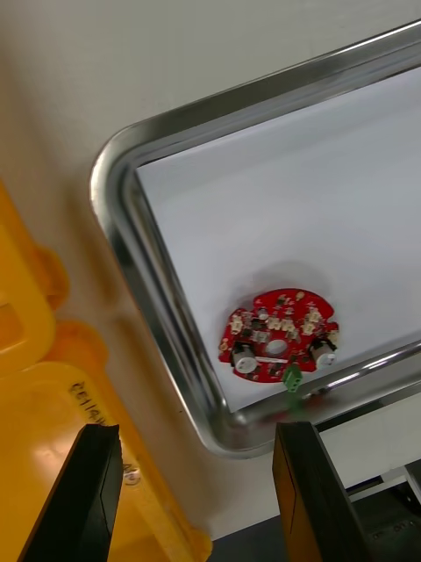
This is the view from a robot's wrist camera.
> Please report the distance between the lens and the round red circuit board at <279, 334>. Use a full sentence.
From the viewpoint of this photo, the round red circuit board at <279, 334> is 26.1 centimeters away.
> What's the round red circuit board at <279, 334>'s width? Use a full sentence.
The physical width of the round red circuit board at <279, 334> comes out to 9.7 centimeters.
